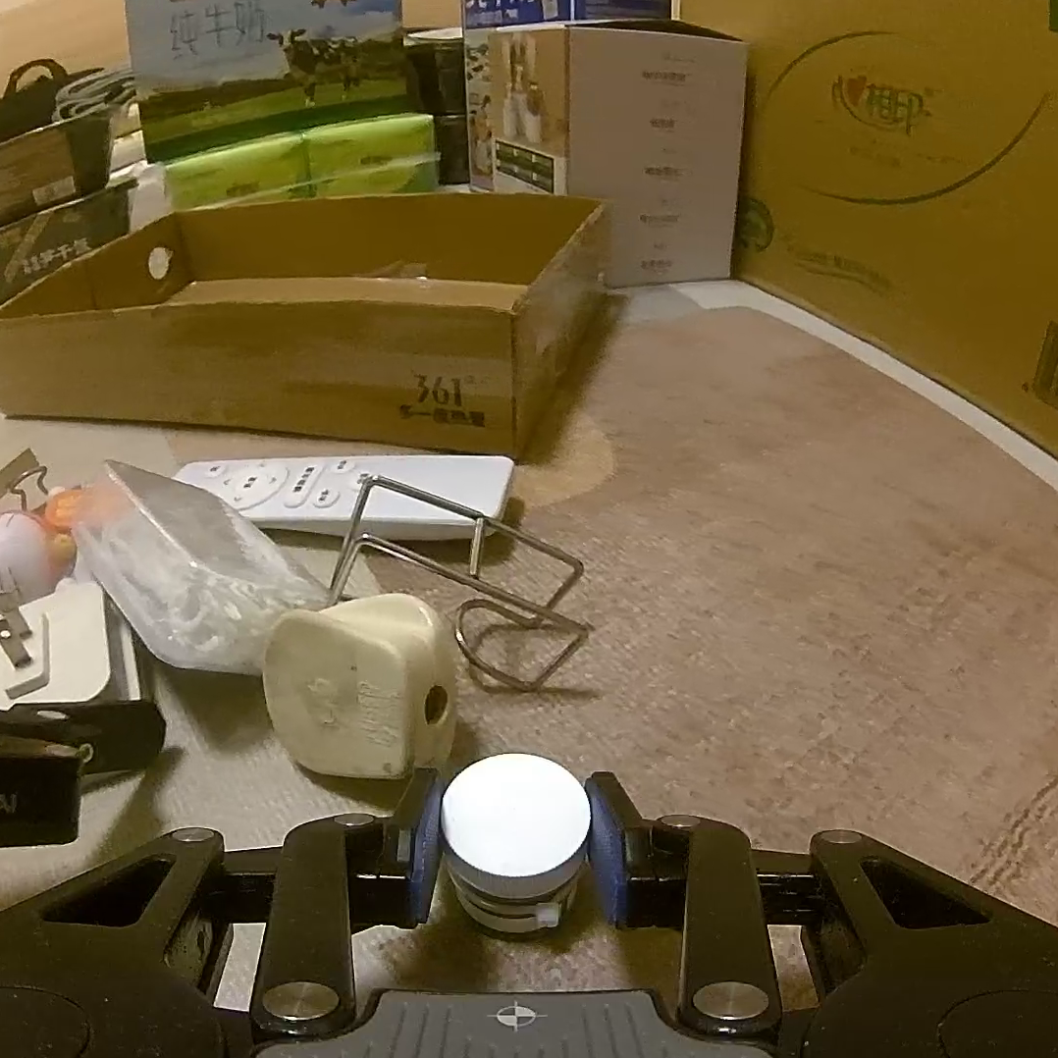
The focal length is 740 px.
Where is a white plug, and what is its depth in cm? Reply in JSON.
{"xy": [360, 680], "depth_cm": 17.2}
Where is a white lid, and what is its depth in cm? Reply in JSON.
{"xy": [513, 818], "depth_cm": 12.8}
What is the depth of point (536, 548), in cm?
25.8
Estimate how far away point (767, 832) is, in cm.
17.6
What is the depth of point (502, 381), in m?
0.273
